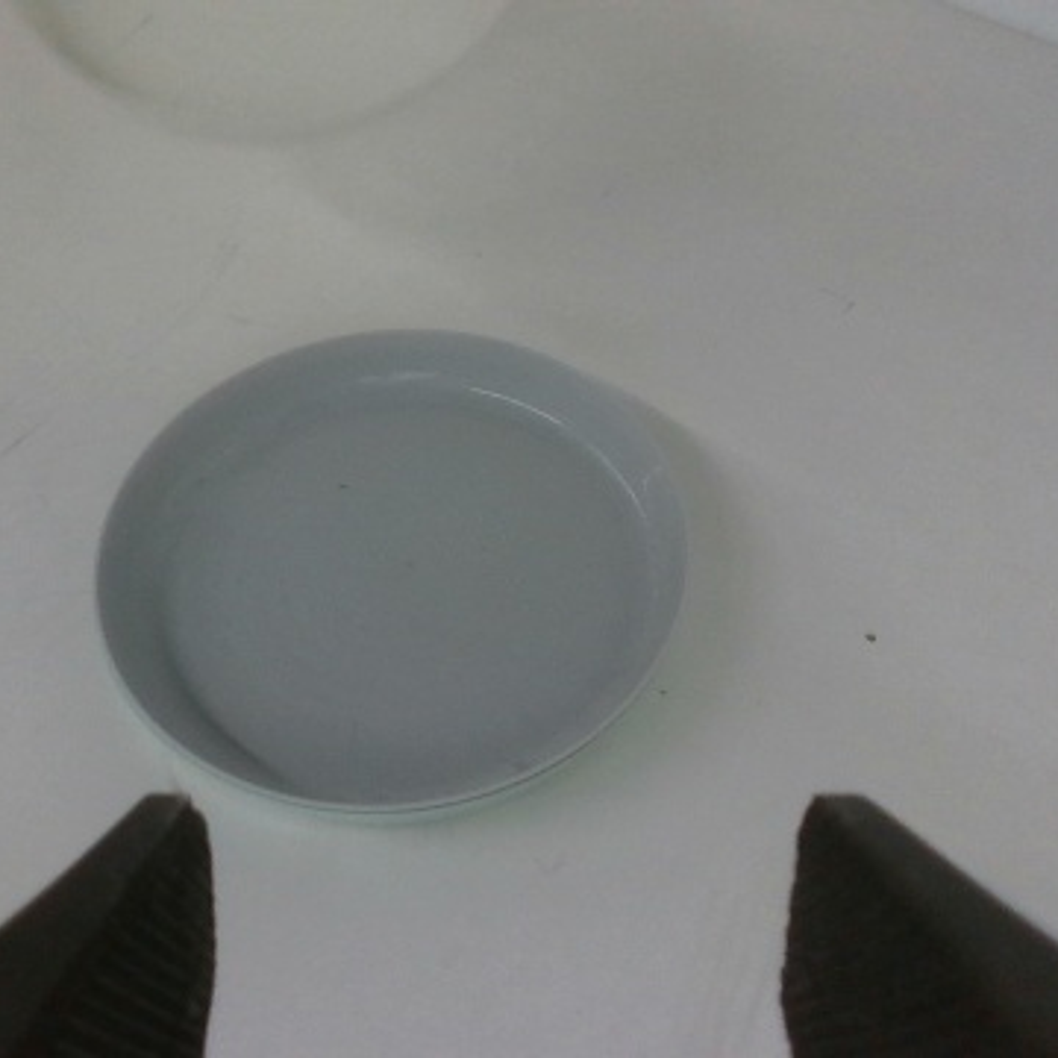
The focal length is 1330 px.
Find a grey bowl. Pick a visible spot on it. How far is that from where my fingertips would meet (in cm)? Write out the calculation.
Where the fingertips would meet: at (509, 880), depth ≈ 11.9 cm
Grey bowl: at (392, 562), depth ≈ 42.8 cm
Ahead = object depth − fingertip depth = 42.8 − 11.9 = 30.9 cm
Right of the fingertips ≈ -2.1 cm
Down from the fingertips ≈ -2.0 cm
Total distance = √(ahead² + right² + down²) = √(30.9² + (-2.1)² + (-2.0)²) = 31.0 cm
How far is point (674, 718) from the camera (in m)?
0.396
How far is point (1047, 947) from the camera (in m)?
0.088
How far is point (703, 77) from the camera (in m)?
0.579
